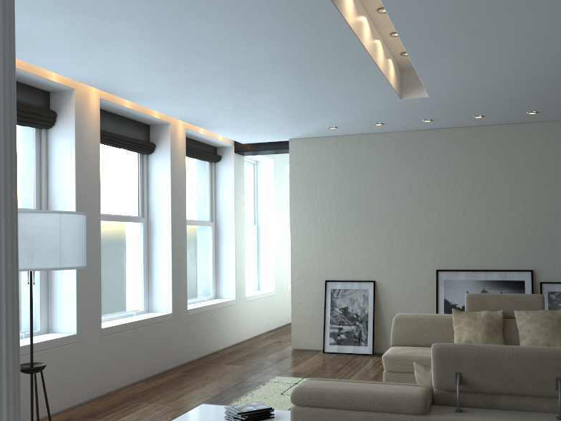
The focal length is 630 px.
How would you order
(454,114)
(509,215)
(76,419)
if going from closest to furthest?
(76,419) → (454,114) → (509,215)

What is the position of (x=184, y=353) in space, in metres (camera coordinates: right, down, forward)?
(-1.21, 1.81, 7.95)

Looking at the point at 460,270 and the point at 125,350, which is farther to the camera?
the point at 460,270

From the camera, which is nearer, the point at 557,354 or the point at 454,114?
the point at 557,354

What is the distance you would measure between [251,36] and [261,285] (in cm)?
718

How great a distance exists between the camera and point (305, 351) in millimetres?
8745

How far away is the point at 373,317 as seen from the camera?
8.45 metres

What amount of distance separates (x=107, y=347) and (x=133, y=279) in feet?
4.11

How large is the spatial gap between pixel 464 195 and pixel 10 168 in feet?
23.2

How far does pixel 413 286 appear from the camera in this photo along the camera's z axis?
27.5ft

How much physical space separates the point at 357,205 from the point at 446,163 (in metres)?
1.30

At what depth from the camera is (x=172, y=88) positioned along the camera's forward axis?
19.9 feet

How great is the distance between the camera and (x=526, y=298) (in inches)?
258

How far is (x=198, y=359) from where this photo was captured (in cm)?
820

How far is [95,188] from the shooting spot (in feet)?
20.7

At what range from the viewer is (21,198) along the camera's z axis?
585 cm

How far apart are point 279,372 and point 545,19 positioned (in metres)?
4.72

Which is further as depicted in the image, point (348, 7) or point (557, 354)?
point (348, 7)

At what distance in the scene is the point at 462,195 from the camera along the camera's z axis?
824 cm

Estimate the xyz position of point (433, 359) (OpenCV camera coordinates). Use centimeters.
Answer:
(84, 82, 344)

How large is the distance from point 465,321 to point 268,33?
3684 mm

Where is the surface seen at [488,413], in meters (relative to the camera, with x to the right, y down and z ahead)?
(1.11, 1.08, 3.32)

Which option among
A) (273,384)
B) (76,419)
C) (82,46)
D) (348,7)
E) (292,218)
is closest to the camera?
(348,7)
